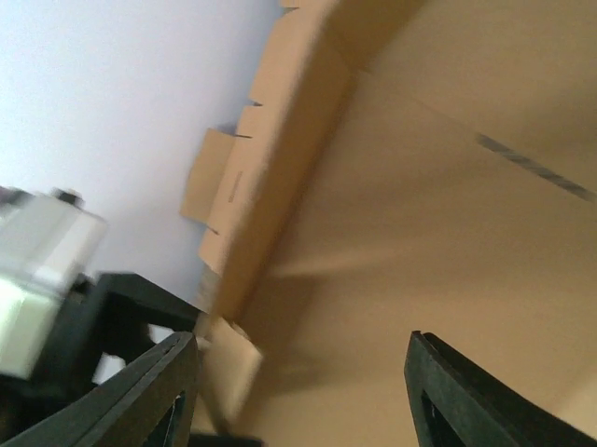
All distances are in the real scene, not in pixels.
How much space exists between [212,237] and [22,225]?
0.58 metres

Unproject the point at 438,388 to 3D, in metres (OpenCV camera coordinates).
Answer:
(0.032, 0.037, 0.081)

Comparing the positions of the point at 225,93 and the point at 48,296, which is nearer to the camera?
the point at 48,296

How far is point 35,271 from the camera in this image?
0.10 meters

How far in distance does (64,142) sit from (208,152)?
23.6 centimetres

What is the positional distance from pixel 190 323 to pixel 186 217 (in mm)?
564

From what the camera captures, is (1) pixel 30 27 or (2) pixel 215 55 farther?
(2) pixel 215 55

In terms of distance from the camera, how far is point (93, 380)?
0.16 metres

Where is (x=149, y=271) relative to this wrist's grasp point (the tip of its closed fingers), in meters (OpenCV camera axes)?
(-0.283, 0.058, 0.599)

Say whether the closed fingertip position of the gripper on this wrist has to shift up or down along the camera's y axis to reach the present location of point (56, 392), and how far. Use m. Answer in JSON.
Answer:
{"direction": "down", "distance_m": 0.027}

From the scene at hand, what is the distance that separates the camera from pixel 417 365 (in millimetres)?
96

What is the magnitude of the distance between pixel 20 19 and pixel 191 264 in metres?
0.48

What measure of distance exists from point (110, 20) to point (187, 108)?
0.18 m

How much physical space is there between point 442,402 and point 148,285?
0.495ft

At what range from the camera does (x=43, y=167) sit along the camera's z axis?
22.89 inches

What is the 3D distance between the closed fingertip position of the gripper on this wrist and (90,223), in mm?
75

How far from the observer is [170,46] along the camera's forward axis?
2.138 feet

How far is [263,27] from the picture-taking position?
736mm

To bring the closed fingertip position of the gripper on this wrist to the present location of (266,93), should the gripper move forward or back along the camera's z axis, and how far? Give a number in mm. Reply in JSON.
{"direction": "forward", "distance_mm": 535}

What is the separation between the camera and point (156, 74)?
25.48 inches

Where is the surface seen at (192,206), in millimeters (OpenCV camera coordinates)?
(-202, -33, 705)

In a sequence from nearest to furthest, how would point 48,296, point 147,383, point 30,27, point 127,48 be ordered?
point 147,383 → point 48,296 → point 30,27 → point 127,48

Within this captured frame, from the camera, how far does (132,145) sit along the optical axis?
25.43 inches

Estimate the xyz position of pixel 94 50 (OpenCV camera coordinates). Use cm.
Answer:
(-33.3, -28.5, 59.3)

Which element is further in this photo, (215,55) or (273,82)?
(215,55)

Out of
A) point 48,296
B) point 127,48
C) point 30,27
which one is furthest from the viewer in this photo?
point 127,48

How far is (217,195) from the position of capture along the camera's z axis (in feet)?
2.31
